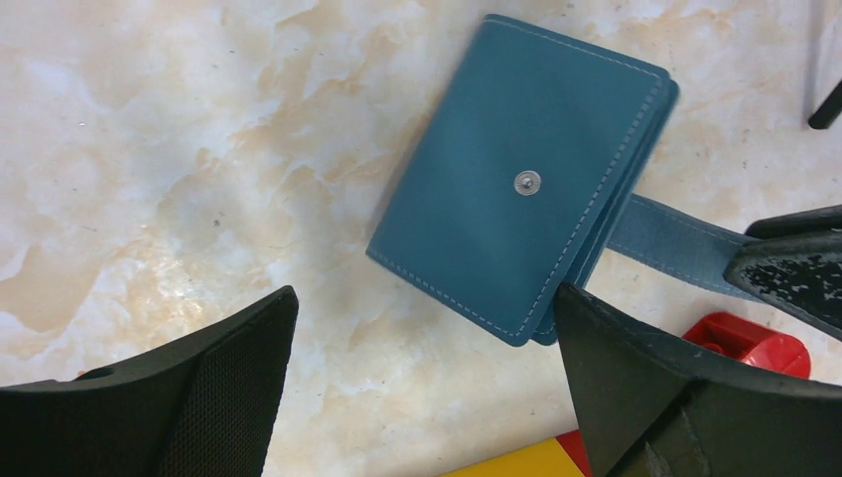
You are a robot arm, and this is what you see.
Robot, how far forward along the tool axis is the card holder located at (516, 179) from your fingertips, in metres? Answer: 0.031
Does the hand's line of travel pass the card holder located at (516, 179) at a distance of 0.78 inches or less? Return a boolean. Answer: false
